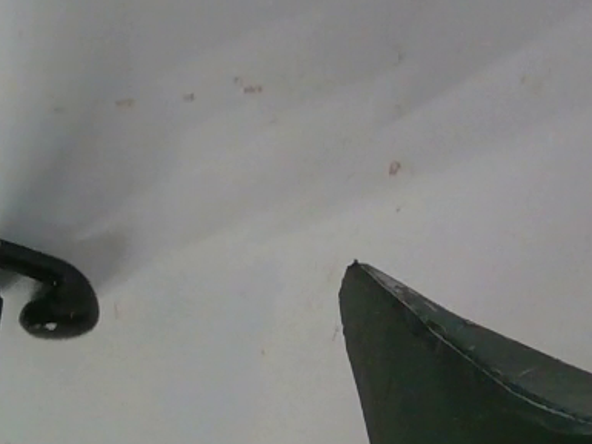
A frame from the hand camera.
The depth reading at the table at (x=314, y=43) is sixteen centimetres.
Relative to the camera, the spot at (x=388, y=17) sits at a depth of seventeen centimetres.
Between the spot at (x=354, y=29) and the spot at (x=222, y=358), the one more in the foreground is the spot at (x=354, y=29).
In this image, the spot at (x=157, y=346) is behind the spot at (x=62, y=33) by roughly six centimetres.
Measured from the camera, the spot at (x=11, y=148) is thirteen centimetres away.
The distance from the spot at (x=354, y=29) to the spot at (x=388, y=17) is one centimetre.
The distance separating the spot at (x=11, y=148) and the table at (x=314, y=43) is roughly seven centimetres.
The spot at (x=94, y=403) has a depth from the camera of eighteen centimetres.
